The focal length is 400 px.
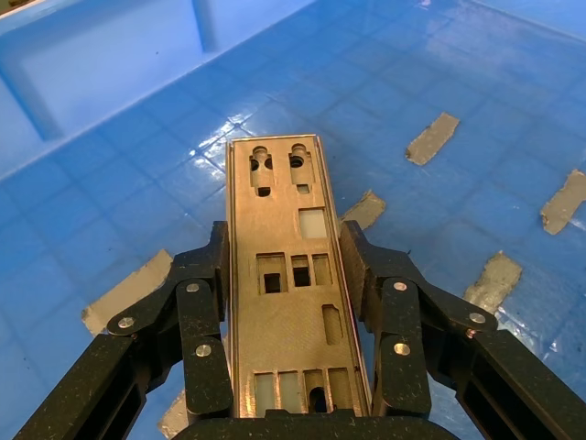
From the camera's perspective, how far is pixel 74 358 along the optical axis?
164mm

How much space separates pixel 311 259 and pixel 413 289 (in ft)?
0.16

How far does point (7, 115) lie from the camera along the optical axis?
207 millimetres

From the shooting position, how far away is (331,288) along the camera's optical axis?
0.15 meters

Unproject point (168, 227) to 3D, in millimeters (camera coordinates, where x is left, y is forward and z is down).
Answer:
(65, 203, 4)

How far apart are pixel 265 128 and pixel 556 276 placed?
0.17 meters

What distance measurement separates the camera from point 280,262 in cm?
15.8

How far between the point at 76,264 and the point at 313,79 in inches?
7.44

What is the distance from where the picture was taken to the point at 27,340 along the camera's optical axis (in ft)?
0.55

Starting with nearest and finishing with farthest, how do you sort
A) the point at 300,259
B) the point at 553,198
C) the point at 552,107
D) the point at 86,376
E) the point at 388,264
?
the point at 86,376 < the point at 388,264 < the point at 300,259 < the point at 553,198 < the point at 552,107

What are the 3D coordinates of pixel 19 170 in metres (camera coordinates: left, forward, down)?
(0.166, 0.227, -0.030)

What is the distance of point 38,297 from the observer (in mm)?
180

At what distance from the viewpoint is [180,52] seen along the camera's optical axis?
0.27m

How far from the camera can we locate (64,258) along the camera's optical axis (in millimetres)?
193

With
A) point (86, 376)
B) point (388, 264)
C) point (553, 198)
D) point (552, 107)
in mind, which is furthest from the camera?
point (552, 107)

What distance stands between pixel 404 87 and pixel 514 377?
215mm

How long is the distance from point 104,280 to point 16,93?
117 mm

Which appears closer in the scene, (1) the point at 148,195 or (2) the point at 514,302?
(2) the point at 514,302

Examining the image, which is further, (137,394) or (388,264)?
(388,264)

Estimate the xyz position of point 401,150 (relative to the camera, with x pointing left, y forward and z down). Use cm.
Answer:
(-6.1, 23.4, -3.9)

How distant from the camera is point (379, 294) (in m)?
0.12

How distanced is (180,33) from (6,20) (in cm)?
10.2

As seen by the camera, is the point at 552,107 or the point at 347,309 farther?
the point at 552,107
